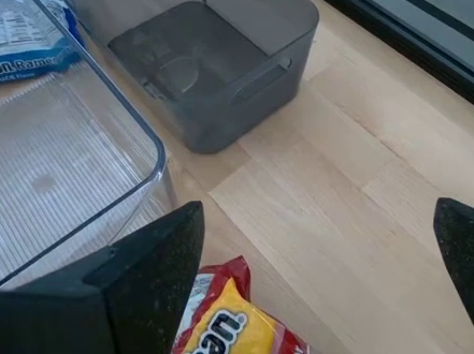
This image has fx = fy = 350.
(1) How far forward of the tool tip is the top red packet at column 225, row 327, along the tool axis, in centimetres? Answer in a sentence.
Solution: The along-axis distance from the fingertips to the top red packet at column 225, row 327 works out to 4.2 cm.
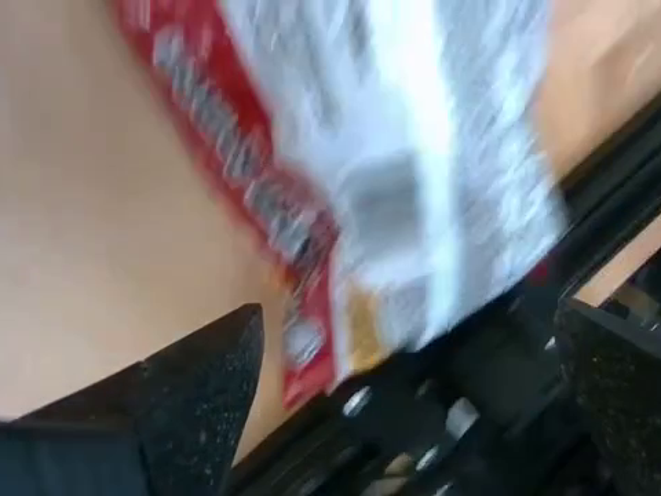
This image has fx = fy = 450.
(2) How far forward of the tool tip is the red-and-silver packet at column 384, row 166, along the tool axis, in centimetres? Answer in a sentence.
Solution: The along-axis distance from the fingertips to the red-and-silver packet at column 384, row 166 works out to 1.9 cm.
